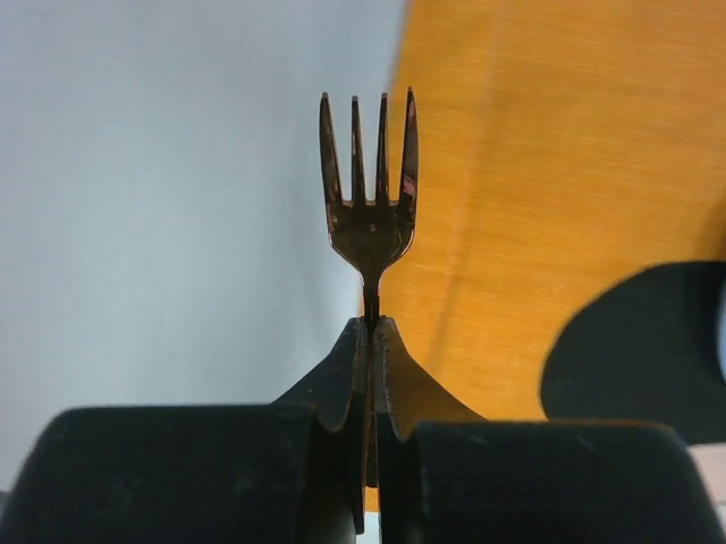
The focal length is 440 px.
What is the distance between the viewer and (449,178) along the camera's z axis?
0.23 metres

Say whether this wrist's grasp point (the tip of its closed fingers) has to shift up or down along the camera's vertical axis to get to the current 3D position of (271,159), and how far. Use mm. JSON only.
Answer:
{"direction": "up", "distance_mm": 80}

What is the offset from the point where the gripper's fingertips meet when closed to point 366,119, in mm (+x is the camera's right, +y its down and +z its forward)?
(-2, -97, 76)

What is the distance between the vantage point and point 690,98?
0.21 m

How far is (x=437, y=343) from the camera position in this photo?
273 millimetres

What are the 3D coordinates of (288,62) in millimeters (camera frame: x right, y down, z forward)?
(-40, -104, 218)

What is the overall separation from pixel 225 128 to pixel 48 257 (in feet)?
0.46

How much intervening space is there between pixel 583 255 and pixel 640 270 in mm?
34

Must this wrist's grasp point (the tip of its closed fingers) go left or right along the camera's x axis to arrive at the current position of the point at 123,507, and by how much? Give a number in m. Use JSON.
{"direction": "left", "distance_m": 0.018}

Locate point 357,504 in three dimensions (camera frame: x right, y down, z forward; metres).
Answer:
(-0.002, 0.035, 0.066)

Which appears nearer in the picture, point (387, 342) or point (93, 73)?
point (387, 342)

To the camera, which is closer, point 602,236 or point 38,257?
point 602,236

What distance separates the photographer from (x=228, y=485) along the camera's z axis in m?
0.03

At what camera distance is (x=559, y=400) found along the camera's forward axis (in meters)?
0.28

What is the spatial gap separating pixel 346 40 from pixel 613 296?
20.2cm

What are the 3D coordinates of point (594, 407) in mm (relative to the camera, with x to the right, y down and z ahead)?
(147, 88, 286)

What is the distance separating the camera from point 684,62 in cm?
20.8

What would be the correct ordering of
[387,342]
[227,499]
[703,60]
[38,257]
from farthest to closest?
[38,257] → [703,60] → [387,342] → [227,499]

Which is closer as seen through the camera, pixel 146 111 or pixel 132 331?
pixel 146 111

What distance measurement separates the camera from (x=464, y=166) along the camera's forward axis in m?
0.23

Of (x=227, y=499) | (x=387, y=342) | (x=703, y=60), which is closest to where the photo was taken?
(x=227, y=499)

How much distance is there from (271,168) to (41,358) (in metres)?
0.21

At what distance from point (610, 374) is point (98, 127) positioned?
33.1 cm

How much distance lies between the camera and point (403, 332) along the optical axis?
0.27m

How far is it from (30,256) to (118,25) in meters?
0.15

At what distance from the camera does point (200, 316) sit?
0.28 meters

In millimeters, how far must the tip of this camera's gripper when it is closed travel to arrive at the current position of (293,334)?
138
